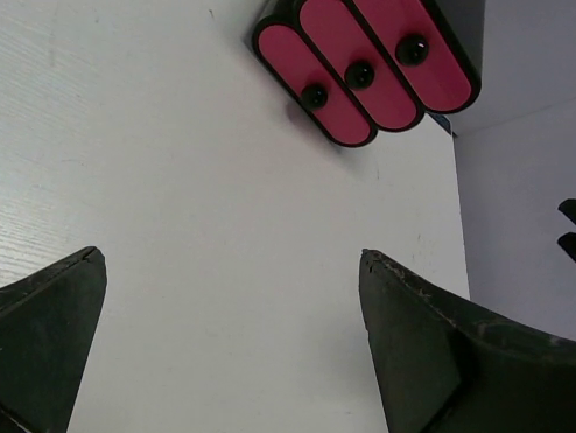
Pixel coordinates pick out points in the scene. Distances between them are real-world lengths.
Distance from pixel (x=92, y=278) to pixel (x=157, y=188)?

9.6 inches

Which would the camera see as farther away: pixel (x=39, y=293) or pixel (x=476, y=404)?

pixel (x=39, y=293)

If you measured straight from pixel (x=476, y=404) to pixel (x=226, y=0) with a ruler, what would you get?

19.5 inches

